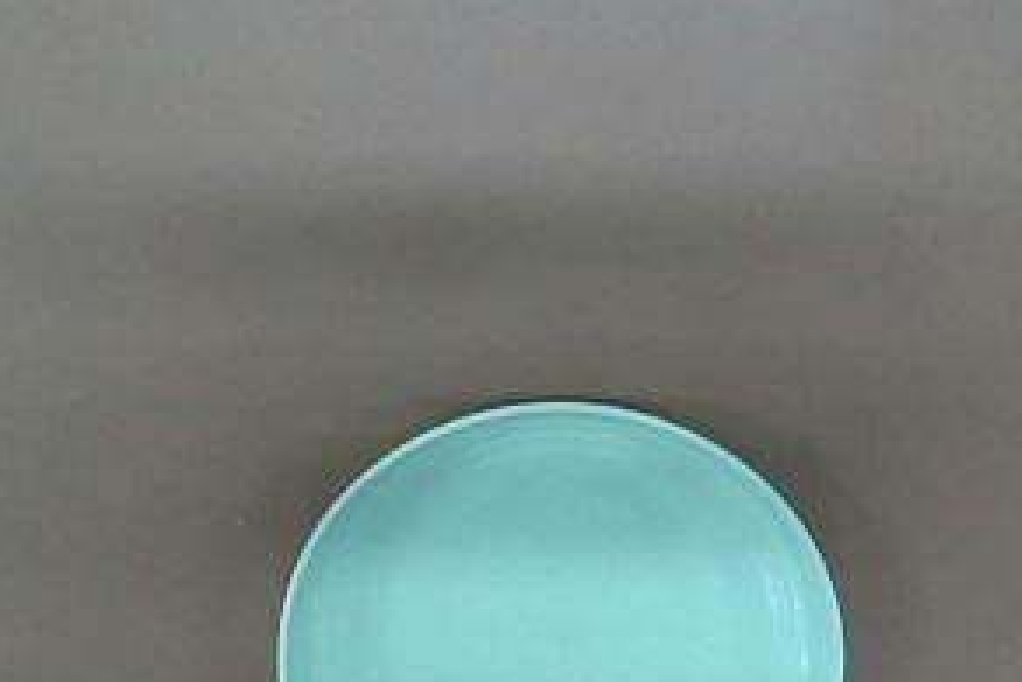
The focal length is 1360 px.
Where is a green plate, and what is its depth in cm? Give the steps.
Position in the image: (565, 624)
Endpoints: (281, 659), (841, 659)
Span in pixels = 841 − 281 = 560 px
Physical span ≈ 19.6 cm
Distance from the camera = focal length × physical span / span in pixels = 1360 × 19.6 / 560 = 47.6 cm
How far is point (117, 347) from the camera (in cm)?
47.4
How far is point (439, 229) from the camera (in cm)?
46.3
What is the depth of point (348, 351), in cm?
47.4
